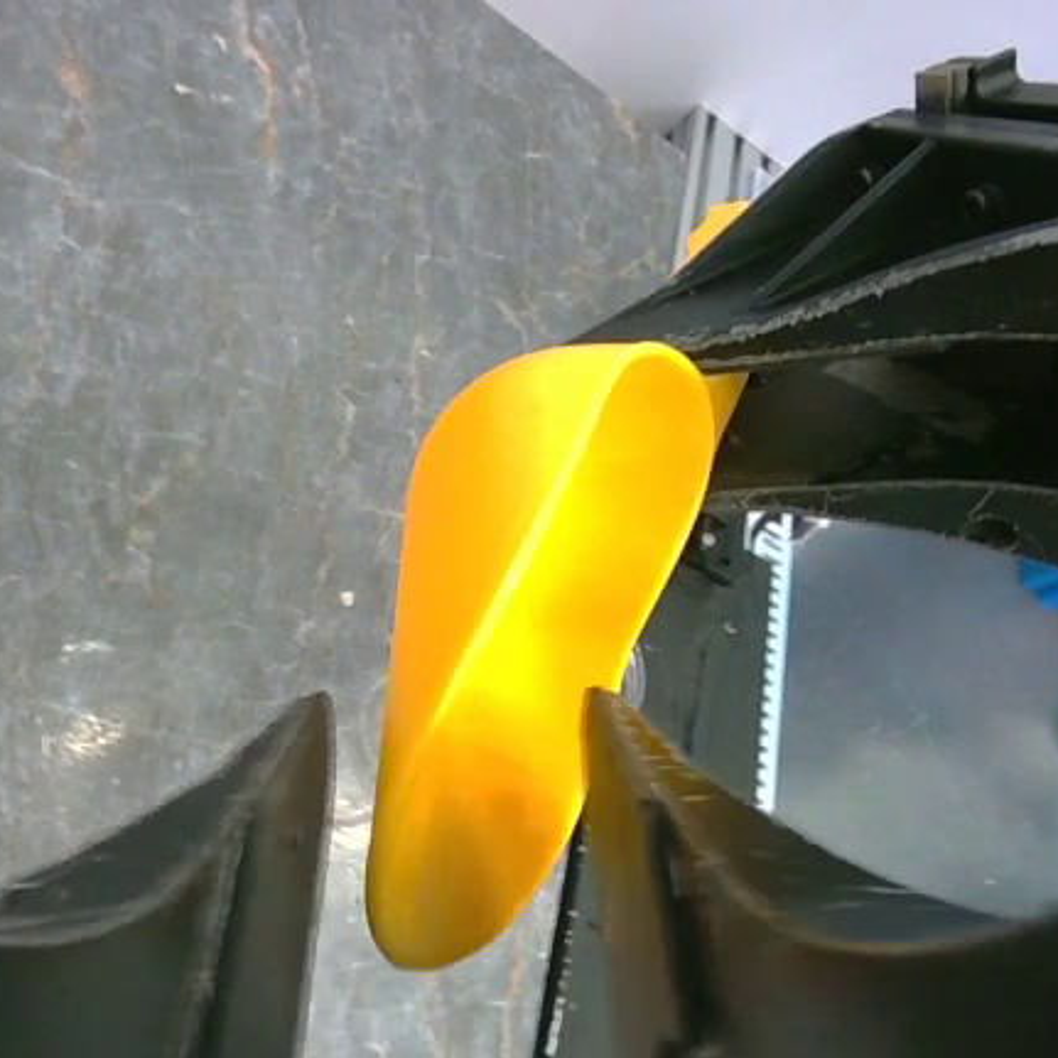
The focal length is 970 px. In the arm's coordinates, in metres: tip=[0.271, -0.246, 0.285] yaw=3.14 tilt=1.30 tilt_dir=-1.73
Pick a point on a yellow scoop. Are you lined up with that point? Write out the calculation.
Yellow scoop: pixel (560, 477)
Going straight down, the gripper lands at: (133, 871)
Gap right in the image: about 0.000 m
Gap up in the image: about 0.026 m
Image right, in the arm's axes = (cos(yaw), sin(yaw)) = (cos(3.14), sin(3.14)) = (-1.000, 0.002)
Image up, in the arm's axes = (-sin(yaw), cos(yaw)) = (-0.002, -1.000)
Move = gap right * image right + gap up * image up = 0.000 * (-1.000, 0.002) + 0.026 * (-0.002, -1.000) = (0.000, -0.026) m
New position = tip + move = (0.271, -0.246) + (0.000, -0.026) = (0.271, -0.272) m
Length of the move = sqrt(0.000^2 + (-0.026)^2) = 0.026 m
Lined up (within 0.02 m)? 0.026 >= 0.02, so no
